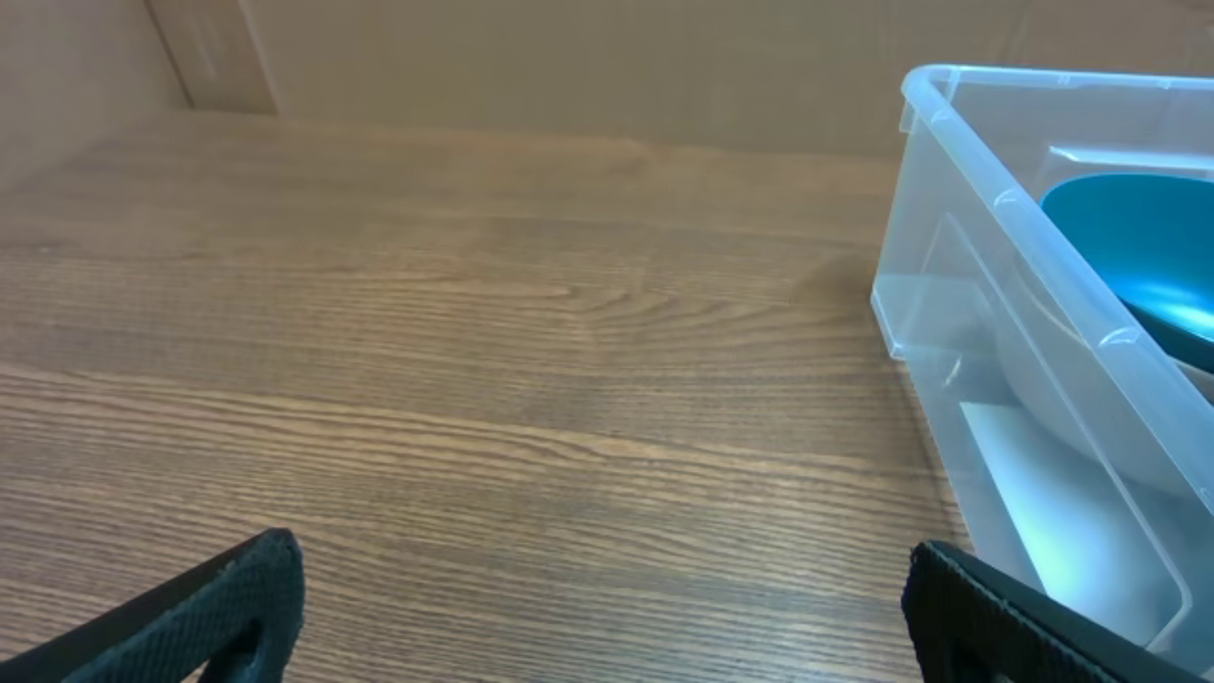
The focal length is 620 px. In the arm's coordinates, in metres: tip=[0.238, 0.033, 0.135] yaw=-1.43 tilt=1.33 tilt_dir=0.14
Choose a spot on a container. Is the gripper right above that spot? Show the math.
Container: at (1068, 494)
Where the gripper would land: below the picture
Error right in the picture ≈ 0.215 m
Error up in the picture ≈ 0.118 m
Picture right, in the arm's axes = (cos(yaw), sin(yaw)) = (cos(-1.43), sin(-1.43)) = (0.140, -0.990)
Picture up, in the arm's axes = (-sin(yaw), cos(yaw)) = (0.990, 0.140)
Move = error right × picture right + error up × picture up = 0.215 × (0.140, -0.990) + 0.118 × (0.990, 0.140) = (0.147, -0.196) m
Target = tip + move = (0.238, 0.033) + (0.147, -0.196) = (0.385, -0.163) m
Distance to move = √(0.147² + (-0.196)²) = 0.245 m
Lined up (within 0.02 m)? 0.245 ≥ 0.02, so no
